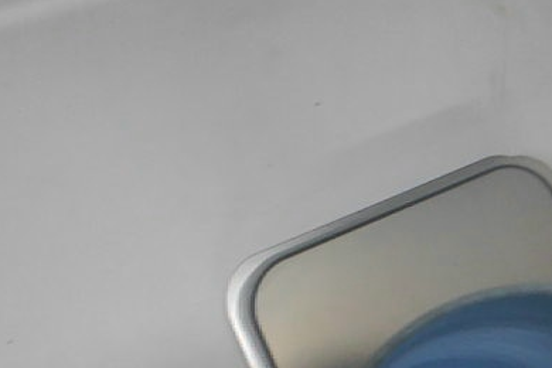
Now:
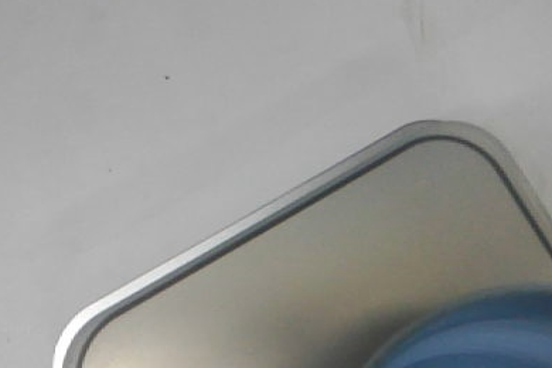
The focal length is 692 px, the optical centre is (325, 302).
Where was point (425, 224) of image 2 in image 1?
[499, 227]
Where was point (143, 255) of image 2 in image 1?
[284, 228]
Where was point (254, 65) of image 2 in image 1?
[376, 102]
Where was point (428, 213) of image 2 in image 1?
[502, 219]
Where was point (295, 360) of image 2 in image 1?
[400, 309]
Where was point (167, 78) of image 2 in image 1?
[313, 103]
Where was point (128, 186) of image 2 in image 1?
[277, 177]
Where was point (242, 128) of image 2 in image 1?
[363, 146]
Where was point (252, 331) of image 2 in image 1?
[372, 285]
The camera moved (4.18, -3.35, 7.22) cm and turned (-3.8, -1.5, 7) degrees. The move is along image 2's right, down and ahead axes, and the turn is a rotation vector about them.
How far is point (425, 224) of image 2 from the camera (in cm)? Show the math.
In image 1: (499, 227)
Lens distortion: small
Without the rotation = (499, 227) rotated by (3.8, 1.5, -7) degrees = (507, 157)
Disparity in x = 507 - 425 = 82 px
Pixels from centre = 507 - 325 = 182 px
Depth = (focal length * move right - pixels from centre * move ahead) / disparity = (692 * 4.18 - 182 * 7.22) / 82 = (2892.56 - 1314.04) / 82 = 1578.52 / 82 = 19.3 cm
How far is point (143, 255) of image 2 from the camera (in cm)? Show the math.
In image 1: (284, 228)
Lens distortion: small
Without the rotation = (284, 228) rotated by (3.8, 1.5, -7) degrees = (290, 186)
Disparity in x = 290 - 143 = 147 px
Pixels from centre = 290 - 325 = -35 px
Depth = (focal length * move right - pixels from centre * move ahead) / disparity = (692 * 4.18 - (-35) * 7.22) / 147 = (2892.56 - (-252.7)) / 147 = 3145.26 / 147 = 21.4 cm
